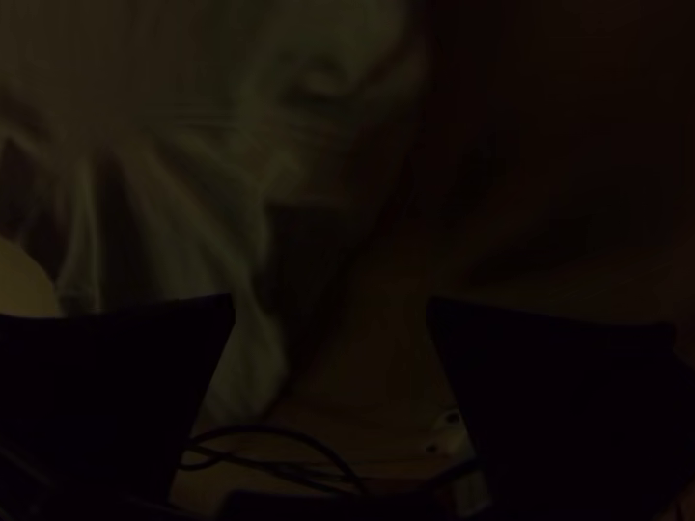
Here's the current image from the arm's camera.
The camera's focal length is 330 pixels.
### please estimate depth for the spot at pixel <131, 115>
9.6 centimeters

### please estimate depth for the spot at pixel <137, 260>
12.7 centimeters

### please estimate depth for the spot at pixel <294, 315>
12.7 centimeters

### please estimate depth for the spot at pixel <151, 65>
8.7 centimeters

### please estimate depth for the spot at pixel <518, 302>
12.6 centimeters

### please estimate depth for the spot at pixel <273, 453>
20.6 centimeters

